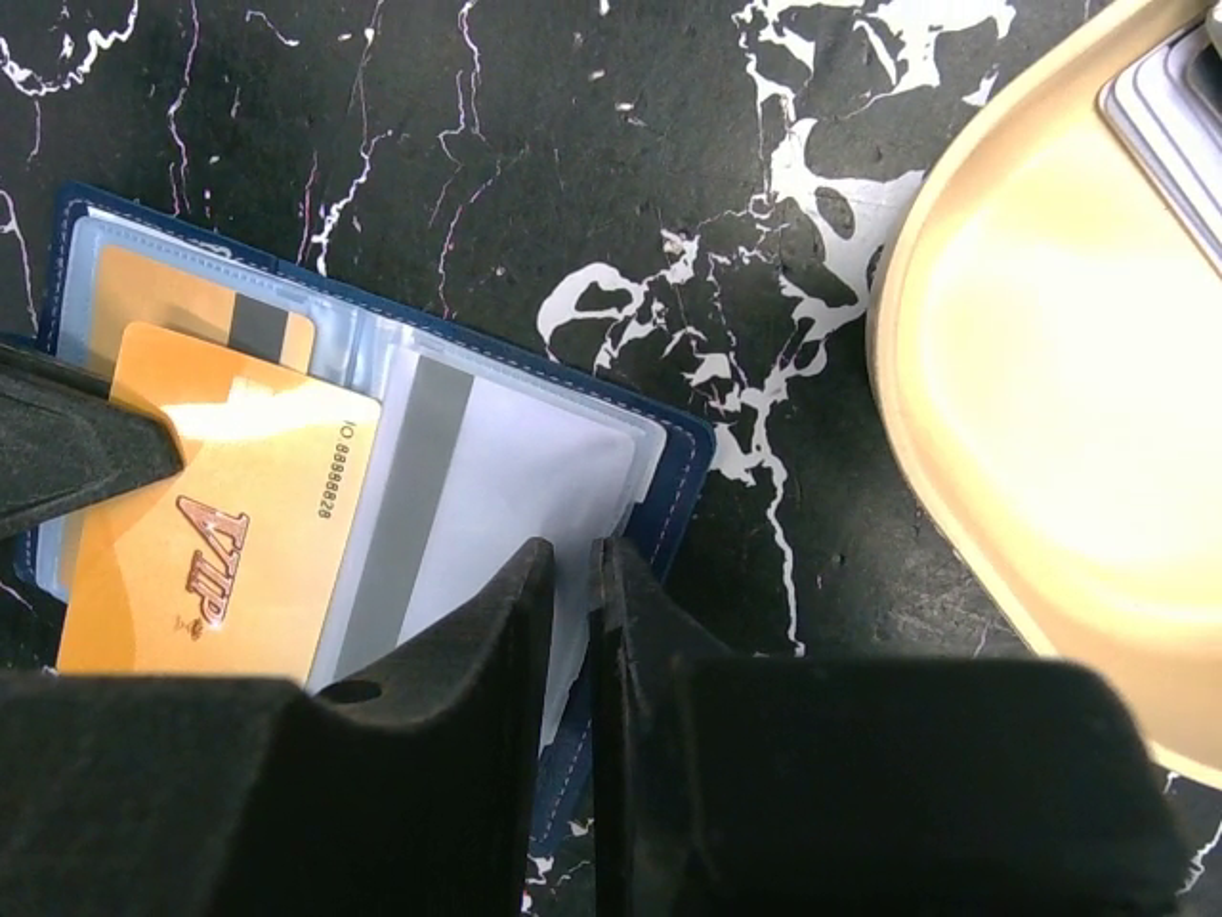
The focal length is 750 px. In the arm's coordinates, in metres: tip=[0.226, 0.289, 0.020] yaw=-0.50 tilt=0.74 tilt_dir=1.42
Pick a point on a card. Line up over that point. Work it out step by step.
Card: at (210, 564)
Where the gripper would land: (578, 544)
Gap right in the image ≈ -0.083 m
Gap up in the image ≈ -0.009 m
Image right, in the arm's axes = (cos(yaw), sin(yaw)) = (cos(-0.50), sin(-0.50)) = (0.878, -0.479)
Image up, in the arm's axes = (-sin(yaw), cos(yaw)) = (0.479, 0.878)
Move = gap right · image right + gap up · image up = -0.083 · (0.878, -0.479) + (-0.009) · (0.479, 0.878) = (-0.077, 0.032) m
New position = tip + move = (0.226, 0.289) + (-0.077, 0.032) = (0.149, 0.321) m
Distance to move = √((-0.077)² + 0.032²) = 0.083 m
Already lined up (within 0.02 m)? 0.083 ≥ 0.02, so no
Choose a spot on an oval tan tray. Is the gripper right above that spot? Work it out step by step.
Oval tan tray: at (1045, 323)
Where the gripper would land: (578, 544)
Gap right in the image ≈ 0.082 m
Gap up in the image ≈ 0.045 m
Image right, in the arm's axes = (cos(yaw), sin(yaw)) = (cos(-0.50), sin(-0.50)) = (0.878, -0.479)
Image up, in the arm's axes = (-sin(yaw), cos(yaw)) = (0.479, 0.878)
Move = gap right · image right + gap up · image up = 0.082 · (0.878, -0.479) + 0.045 · (0.479, 0.878) = (0.094, 0.000) m
New position = tip + move = (0.226, 0.289) + (0.094, 0.000) = (0.320, 0.289) m
Distance to move = √(0.094² + 0.000²) = 0.094 m
Lined up (within 0.02 m)? 0.094 ≥ 0.02, so no
